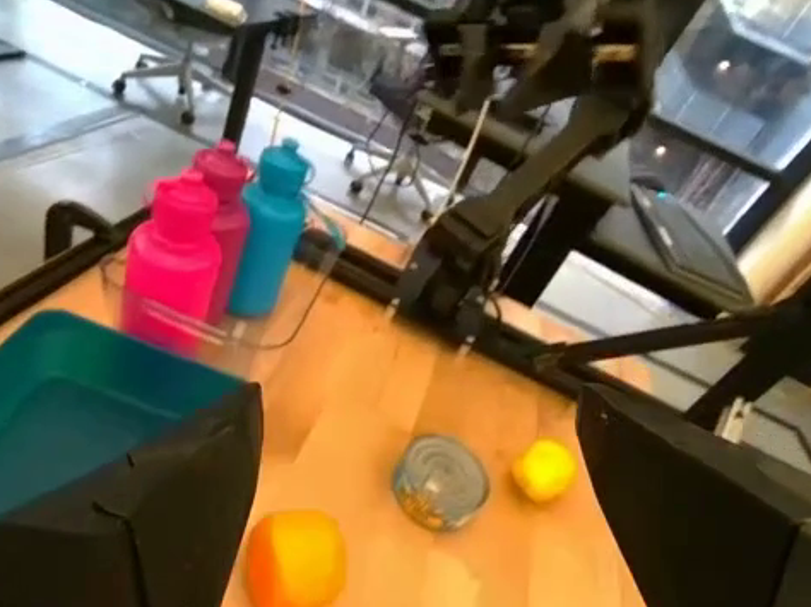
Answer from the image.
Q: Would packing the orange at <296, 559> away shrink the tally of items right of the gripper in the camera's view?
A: no
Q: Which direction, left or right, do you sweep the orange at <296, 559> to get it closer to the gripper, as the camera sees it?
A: right
